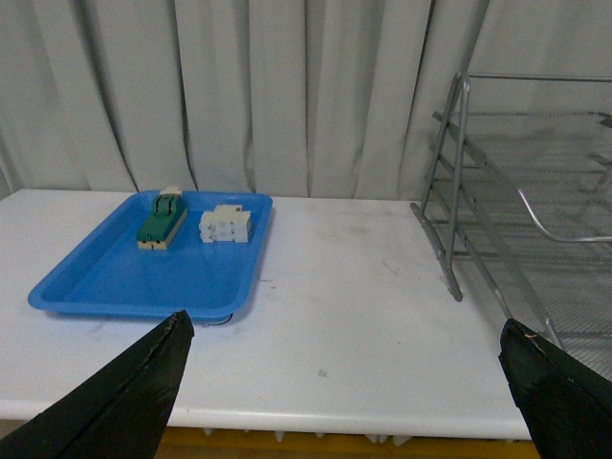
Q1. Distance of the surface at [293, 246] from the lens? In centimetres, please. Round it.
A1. 61cm

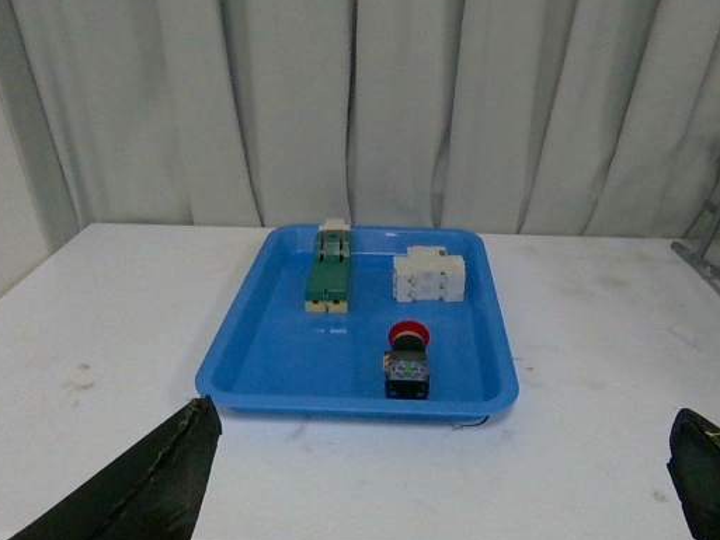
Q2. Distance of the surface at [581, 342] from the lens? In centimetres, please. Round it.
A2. 55cm

